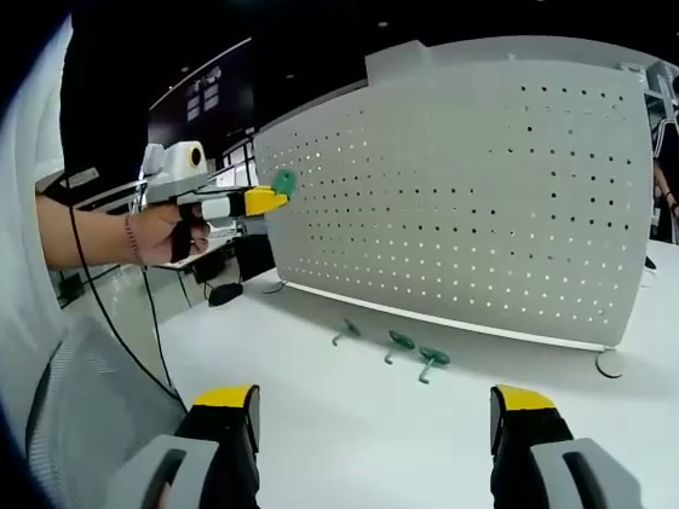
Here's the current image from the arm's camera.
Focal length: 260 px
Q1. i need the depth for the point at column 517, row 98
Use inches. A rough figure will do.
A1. 8 in.

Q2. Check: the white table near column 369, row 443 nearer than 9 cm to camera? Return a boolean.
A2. False

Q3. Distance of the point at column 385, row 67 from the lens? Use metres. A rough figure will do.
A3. 2.46 m.

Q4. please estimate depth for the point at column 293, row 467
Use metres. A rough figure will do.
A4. 0.18 m.

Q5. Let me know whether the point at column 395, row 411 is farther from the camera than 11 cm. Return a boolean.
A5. True

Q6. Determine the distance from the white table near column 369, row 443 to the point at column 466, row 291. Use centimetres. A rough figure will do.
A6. 24 cm.

